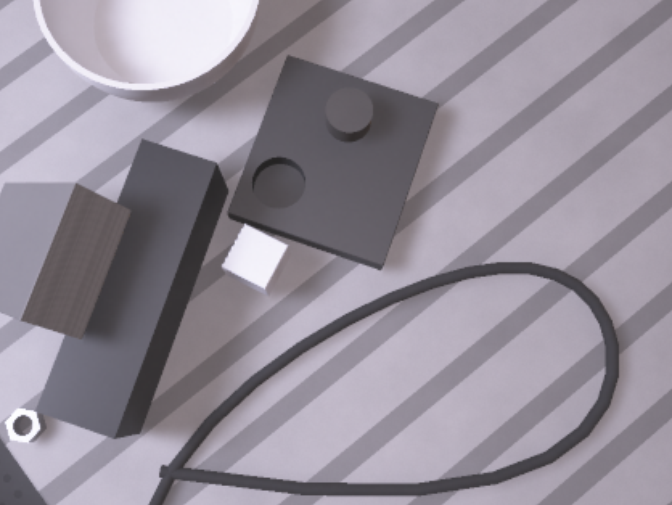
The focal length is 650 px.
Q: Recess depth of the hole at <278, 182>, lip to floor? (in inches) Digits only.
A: 0.4
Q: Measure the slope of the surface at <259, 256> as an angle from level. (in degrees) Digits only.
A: 0
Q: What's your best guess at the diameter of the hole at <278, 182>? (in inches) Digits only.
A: 1.1
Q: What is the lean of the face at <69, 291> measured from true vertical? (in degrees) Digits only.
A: 42
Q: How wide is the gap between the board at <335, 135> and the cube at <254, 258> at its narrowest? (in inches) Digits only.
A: 0.2
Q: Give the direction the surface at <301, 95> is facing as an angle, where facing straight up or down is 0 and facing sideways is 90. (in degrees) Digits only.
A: 0
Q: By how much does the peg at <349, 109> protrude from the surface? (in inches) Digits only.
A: 0.5
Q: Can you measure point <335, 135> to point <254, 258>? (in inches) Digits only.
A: 3.2
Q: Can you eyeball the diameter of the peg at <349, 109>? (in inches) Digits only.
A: 1.0
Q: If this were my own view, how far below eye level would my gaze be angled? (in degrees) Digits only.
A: 77
